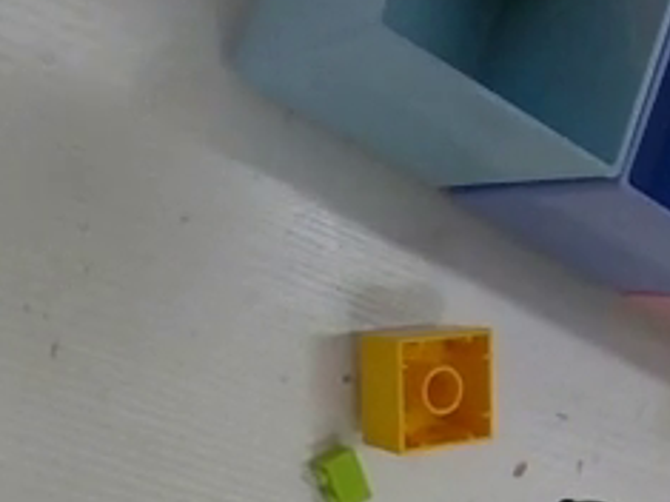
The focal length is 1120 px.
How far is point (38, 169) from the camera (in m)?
0.268
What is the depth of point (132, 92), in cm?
27.6
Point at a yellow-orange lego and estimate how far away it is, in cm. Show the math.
Position in the image: (429, 375)
Edge pixels: (360, 389), (491, 389)
Size in pixels = 491 - 360 = 131 px
Physical size ≈ 3.7 cm
Distance = focal length × physical size / size in pixels = 1120 × 3.7 / 131 = 31.6 cm
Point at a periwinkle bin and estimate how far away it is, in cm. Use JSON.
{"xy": [563, 101], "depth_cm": 27.8}
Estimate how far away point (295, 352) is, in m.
0.306
